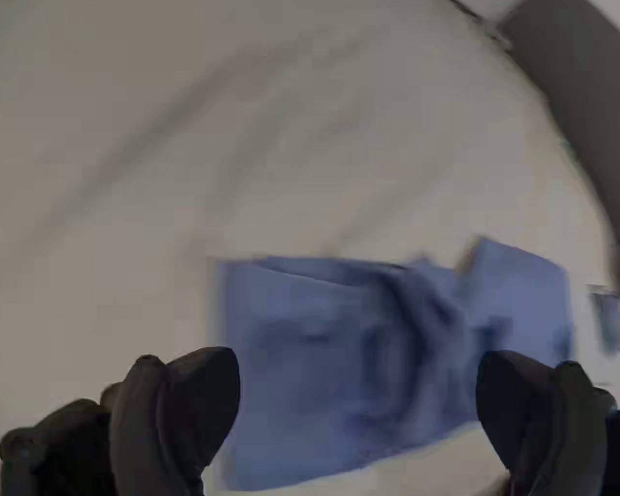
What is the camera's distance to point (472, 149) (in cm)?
39.5

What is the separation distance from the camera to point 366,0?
490 millimetres

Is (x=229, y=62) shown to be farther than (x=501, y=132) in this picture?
No

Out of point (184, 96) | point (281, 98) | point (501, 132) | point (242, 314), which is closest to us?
point (242, 314)

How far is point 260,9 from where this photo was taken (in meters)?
0.33

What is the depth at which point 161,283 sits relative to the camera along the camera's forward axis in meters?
0.19

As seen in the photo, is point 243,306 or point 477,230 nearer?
point 243,306

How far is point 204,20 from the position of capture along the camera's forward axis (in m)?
0.28

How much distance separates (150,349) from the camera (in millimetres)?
173

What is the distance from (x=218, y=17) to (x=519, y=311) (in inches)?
23.40

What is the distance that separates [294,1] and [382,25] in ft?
0.71

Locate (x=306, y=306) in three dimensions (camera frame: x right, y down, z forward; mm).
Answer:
(-3, 47, 218)

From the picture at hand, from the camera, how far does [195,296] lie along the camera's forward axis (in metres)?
0.20

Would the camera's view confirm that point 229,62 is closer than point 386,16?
Yes

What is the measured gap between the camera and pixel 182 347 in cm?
18.1

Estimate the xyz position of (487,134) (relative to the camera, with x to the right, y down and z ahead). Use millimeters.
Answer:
(356, -232, 448)

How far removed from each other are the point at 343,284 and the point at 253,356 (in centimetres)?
9.5

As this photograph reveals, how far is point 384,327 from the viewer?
0.23 metres

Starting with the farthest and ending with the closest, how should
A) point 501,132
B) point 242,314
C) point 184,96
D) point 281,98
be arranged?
point 501,132, point 281,98, point 184,96, point 242,314

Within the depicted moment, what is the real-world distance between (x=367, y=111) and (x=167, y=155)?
9.80 inches

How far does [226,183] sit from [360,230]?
0.424 ft

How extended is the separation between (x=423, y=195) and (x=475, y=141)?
0.753 ft

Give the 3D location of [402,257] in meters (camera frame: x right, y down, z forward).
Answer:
(0.092, 0.010, 0.265)
